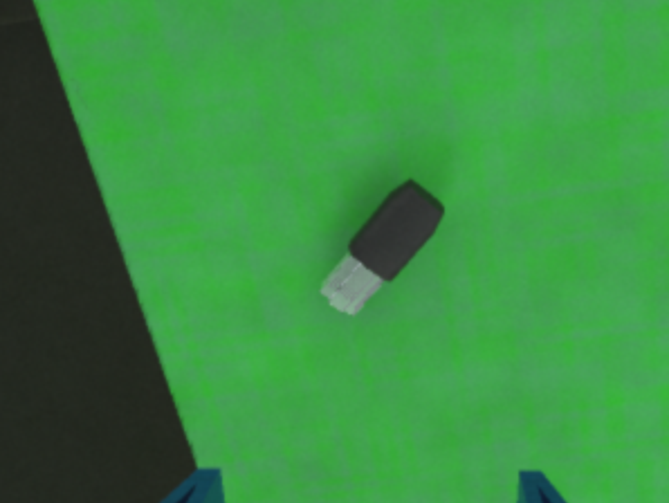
> Is it more than 30 cm from the camera to pixel (239, 34)? Answer in JSON.
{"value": false}
> I want to know how far the plug @ (382, 245) is from the camera. Answer in centimetres. Answer in JSON.
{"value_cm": 19.9}
> How far apart, point to point, are the plug @ (382, 245) and pixel (429, 468)? Answer in centimetres. Answer in JSON.
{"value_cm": 8.2}
> Pixel (41, 124) or pixel (140, 1), which one's closer? Answer in JSON.
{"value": "pixel (140, 1)"}
> Distance, pixel (447, 43) to pixel (340, 344)? Answer in centimetres. Answer in JSON.
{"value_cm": 9.0}
